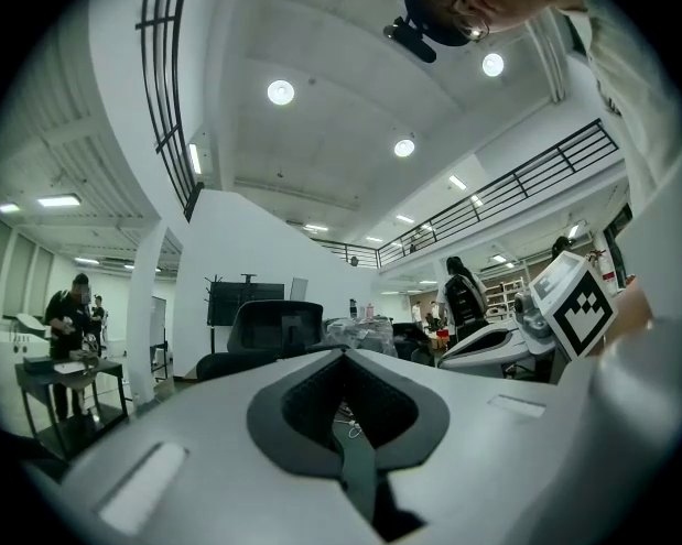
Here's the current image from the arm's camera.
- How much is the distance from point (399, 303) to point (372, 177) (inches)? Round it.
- About 230 in.
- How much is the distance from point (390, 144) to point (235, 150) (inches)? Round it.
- About 189 in.
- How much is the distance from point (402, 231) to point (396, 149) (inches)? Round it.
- About 222 in.
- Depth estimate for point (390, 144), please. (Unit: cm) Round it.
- About 417 cm.
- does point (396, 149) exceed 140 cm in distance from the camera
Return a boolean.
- True
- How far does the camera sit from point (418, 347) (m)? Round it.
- About 1.98 m.
